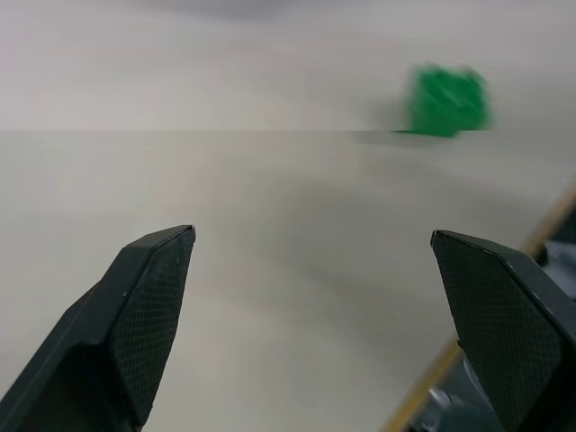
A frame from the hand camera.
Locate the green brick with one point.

(446, 101)

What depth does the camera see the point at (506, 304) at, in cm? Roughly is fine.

7

